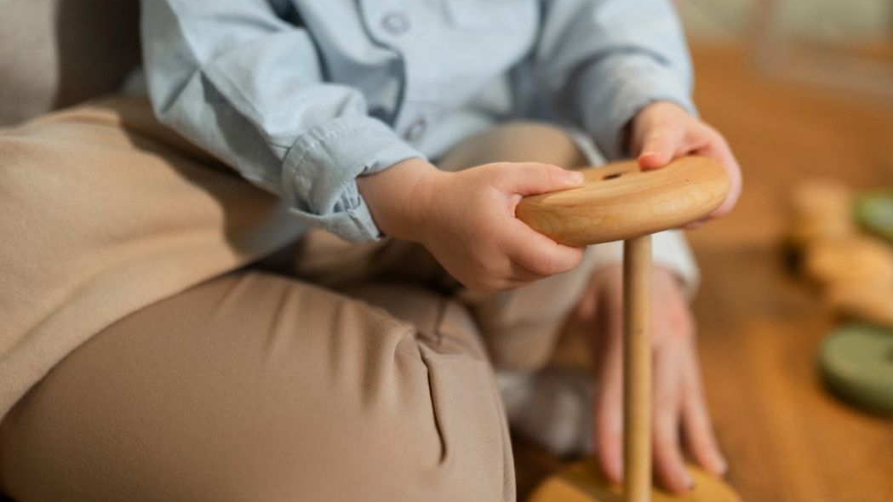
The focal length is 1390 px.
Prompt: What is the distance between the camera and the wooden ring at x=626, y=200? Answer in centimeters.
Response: 54.2 centimeters

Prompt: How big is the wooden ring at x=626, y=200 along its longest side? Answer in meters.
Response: 0.082 meters

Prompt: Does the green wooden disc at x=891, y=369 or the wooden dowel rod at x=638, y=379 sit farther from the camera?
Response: the green wooden disc

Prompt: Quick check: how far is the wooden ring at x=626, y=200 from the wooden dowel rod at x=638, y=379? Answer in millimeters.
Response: 101 millimeters

